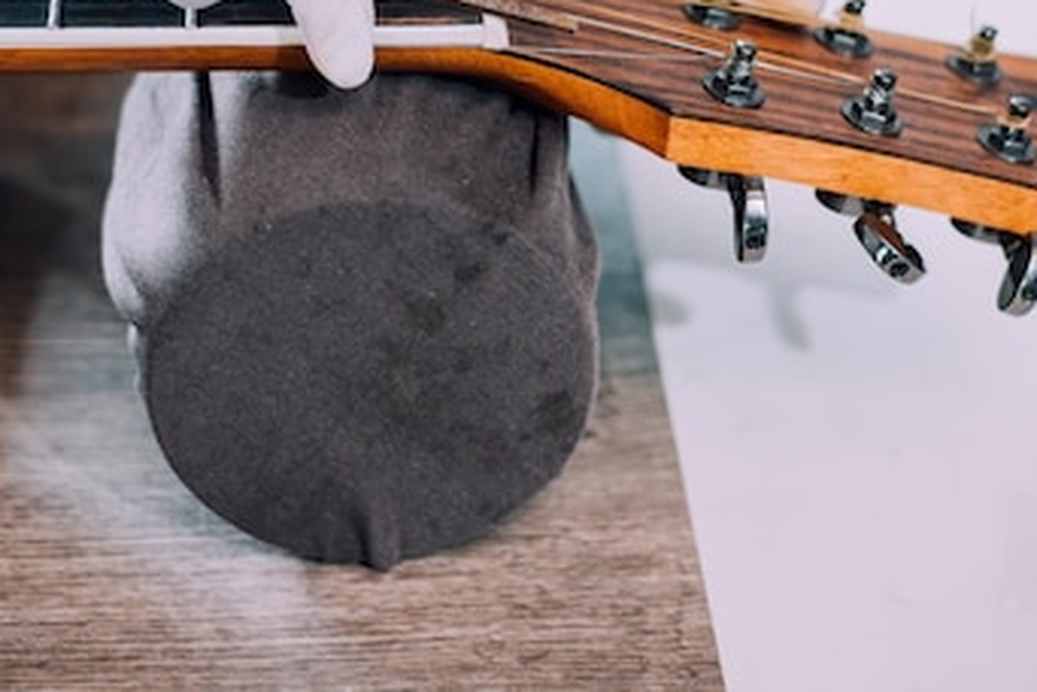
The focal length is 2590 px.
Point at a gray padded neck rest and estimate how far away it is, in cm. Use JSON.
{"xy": [353, 305], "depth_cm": 59.6}
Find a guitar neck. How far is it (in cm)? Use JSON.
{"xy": [571, 71], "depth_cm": 62.2}
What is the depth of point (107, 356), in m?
0.675
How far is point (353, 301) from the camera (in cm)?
59.5
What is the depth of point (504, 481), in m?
0.616
